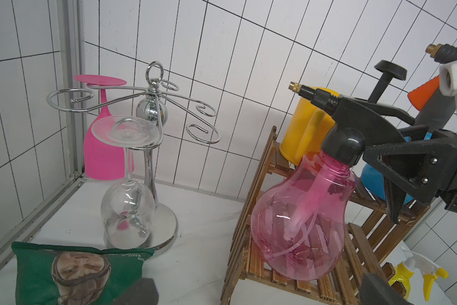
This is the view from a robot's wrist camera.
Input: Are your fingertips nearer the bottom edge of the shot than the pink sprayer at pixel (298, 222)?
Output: yes
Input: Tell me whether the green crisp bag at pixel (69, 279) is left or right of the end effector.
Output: left
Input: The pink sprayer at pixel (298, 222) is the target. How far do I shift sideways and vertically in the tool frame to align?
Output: right by 6.6 cm, down by 10.2 cm
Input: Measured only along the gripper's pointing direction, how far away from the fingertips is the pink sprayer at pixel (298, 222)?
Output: 15.6 cm
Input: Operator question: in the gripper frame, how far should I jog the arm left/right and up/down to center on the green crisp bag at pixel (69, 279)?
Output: left by 25.2 cm, down by 17.8 cm
